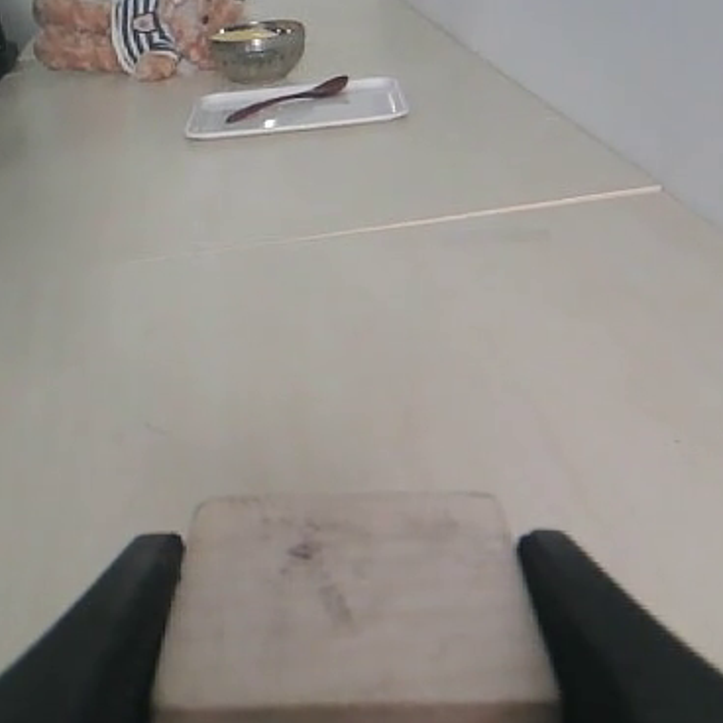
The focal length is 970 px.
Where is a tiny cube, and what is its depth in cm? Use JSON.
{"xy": [352, 629], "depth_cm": 9.4}
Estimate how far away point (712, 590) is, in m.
0.432
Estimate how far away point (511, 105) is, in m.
1.146
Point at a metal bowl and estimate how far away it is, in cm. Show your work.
Position in the image: (260, 48)
Endpoints: (211, 52), (303, 52)
Apparent size = 303 − 211 = 92 px
Real size ≈ 13.4 cm
Distance = focal length × real size ÷ apparent size = 970 × 13.4 ÷ 92 = 141.3 cm
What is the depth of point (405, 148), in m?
1.038
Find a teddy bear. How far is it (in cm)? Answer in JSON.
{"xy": [136, 24], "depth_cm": 152.2}
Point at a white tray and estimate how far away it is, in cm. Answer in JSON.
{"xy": [299, 105], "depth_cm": 122.4}
